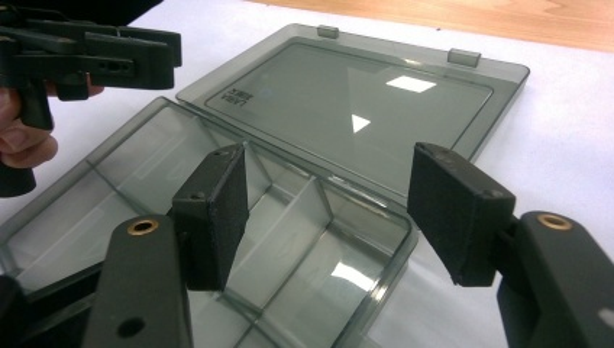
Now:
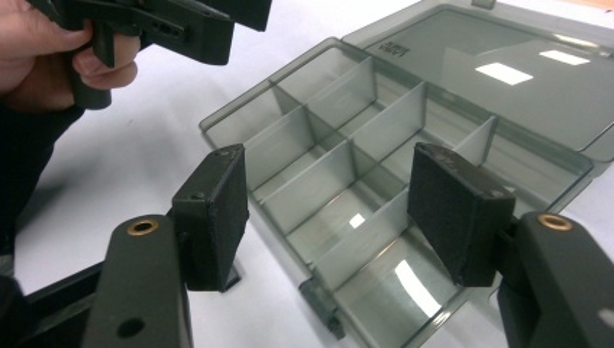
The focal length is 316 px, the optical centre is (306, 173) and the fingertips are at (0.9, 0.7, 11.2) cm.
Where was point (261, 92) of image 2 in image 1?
[79, 176]
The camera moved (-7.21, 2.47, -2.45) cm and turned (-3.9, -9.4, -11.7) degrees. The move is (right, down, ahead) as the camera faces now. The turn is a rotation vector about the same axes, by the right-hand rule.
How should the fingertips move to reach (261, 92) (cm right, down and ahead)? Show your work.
Match in image 1: (79, 176)
Lens distortion: small
Without the rotation = (79, 176) rotated by (3.9, 9.4, 11.7) degrees = (154, 118)
Parallax in x = 154 - 261 = -107 px
Pixels from centre = 154 - 306 = -152 px
Depth = (focal length · move right - pixels from centre · move ahead) / parallax = (316 · (-7.21) - (-152) · (-2.45)) / (-107) = (-2278.36 - 372.4) / (-107) = -2650.76 / (-107) = 24.8 cm
Right of the camera = (x - centre x) · depth / focal length = (261 - 306) · 24.8 / 316 = -3.5 cm
Down from the camera = (y - centre y) · depth / focal length = (92 - 173) · 24.8 / 316 = -6.4 cm
From the fingertips = (right, down, depth) - fingertips = (-3.5, -6.4, 24.8) - (0.9, 0.7, 11.2) = (-4.4, -7.1, 13.6) cm
Would closing now pinch that exact spot? no
